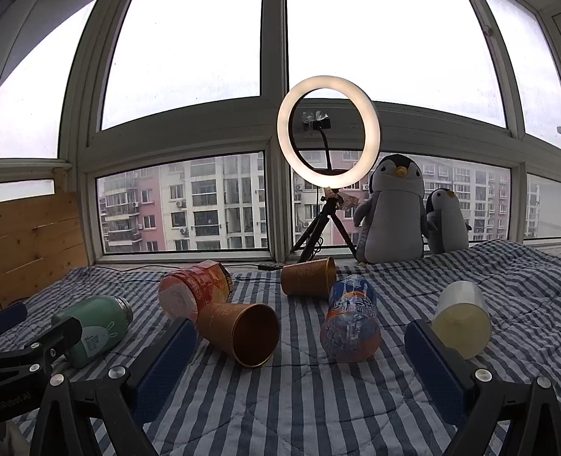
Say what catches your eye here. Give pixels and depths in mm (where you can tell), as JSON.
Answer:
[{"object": "striped bed", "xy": [298, 421], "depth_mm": 162}, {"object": "brown cup", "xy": [239, 329]}]

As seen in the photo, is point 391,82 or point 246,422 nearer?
point 246,422

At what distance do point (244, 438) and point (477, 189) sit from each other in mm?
919

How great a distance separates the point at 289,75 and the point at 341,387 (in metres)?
0.75

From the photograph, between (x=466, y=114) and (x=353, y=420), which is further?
(x=466, y=114)

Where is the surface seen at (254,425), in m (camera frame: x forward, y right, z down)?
(0.159, -0.025, 0.161)

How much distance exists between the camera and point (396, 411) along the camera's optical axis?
0.511 feet

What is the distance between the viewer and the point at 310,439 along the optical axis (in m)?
0.14

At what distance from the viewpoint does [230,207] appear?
0.71 metres

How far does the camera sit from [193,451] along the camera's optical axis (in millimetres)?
126

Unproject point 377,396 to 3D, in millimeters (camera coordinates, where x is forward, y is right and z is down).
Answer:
(179, 87, 153)

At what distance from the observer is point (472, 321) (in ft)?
0.62

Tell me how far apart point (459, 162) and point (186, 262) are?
906 mm

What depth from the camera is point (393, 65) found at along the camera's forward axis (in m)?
0.61

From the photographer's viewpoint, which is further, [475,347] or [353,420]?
[475,347]

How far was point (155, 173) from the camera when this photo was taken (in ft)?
2.31

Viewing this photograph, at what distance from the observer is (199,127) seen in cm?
62.1

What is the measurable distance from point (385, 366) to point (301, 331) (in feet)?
0.41
